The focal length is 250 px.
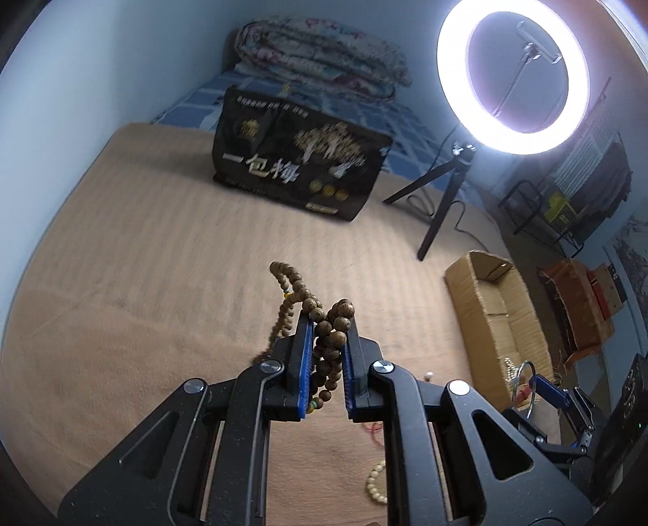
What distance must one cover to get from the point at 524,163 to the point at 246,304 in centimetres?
243.9

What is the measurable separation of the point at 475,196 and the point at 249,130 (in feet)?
2.47

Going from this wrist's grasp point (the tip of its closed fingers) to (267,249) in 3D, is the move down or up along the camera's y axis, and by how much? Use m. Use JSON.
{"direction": "up", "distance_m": 0.043}

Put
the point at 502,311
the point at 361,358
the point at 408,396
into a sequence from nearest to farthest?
the point at 408,396
the point at 361,358
the point at 502,311

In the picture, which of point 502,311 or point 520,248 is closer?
point 502,311

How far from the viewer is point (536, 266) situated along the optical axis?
1376mm

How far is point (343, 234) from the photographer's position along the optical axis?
370 millimetres

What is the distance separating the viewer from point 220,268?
0.27 metres

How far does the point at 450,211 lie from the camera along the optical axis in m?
0.55

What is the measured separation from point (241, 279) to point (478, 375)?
33.7cm

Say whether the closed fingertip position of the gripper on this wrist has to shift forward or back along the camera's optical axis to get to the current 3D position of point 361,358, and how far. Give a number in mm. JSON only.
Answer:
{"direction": "back", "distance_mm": 44}

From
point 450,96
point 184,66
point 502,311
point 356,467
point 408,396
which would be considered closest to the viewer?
point 408,396

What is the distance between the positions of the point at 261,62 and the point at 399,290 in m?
0.96

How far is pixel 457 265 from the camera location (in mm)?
358

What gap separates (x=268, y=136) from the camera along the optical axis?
0.30 metres

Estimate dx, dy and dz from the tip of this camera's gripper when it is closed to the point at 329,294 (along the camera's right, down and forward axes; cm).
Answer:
(0.6, 1.2, 16.7)

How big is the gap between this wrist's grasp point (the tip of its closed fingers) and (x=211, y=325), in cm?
15.2

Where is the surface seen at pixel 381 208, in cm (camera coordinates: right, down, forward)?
(10.4, -8.6, 44.7)

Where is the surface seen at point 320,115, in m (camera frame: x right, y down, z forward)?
(-0.006, -0.177, 0.279)

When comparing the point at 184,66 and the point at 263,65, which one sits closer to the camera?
the point at 184,66

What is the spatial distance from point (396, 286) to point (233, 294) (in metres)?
0.22

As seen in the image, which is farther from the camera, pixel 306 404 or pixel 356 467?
pixel 356 467

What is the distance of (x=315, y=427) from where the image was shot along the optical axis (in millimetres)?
197

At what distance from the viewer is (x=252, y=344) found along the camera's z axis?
22.9 centimetres

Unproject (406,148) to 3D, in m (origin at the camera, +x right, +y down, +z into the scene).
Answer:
(0.271, -0.355, 0.746)

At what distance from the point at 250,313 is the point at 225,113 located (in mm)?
257

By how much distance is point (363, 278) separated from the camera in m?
0.33
